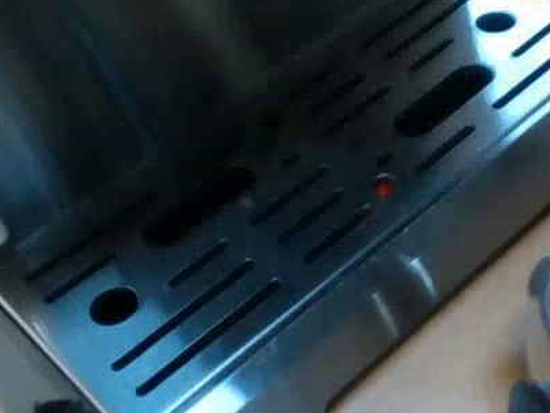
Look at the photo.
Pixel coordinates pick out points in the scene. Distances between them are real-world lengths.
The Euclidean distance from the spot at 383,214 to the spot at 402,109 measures 2.5 inches.
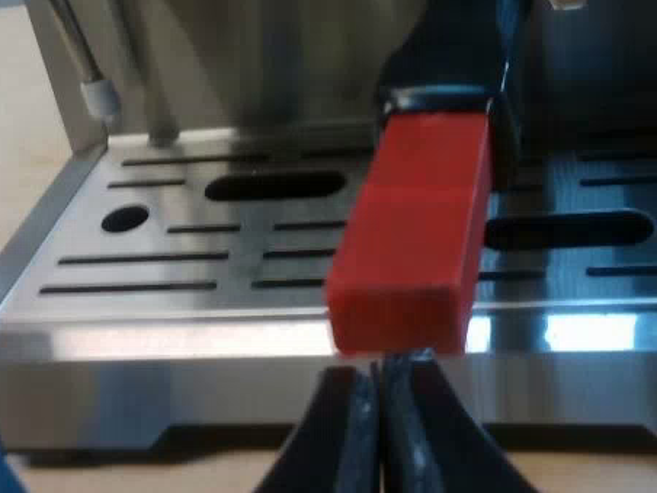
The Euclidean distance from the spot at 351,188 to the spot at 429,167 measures 7.2 inches.
